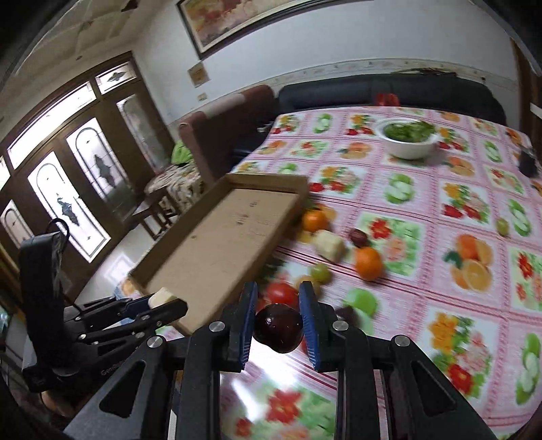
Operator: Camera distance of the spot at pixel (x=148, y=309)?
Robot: 16.9 cm
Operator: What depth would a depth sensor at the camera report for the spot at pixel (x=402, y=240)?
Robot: 23.5 cm
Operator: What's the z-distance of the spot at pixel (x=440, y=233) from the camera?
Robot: 21.8 cm
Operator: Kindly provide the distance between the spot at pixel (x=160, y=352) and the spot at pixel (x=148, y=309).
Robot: 14.5 cm
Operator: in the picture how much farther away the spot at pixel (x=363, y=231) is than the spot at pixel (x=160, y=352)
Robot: 19.2 cm
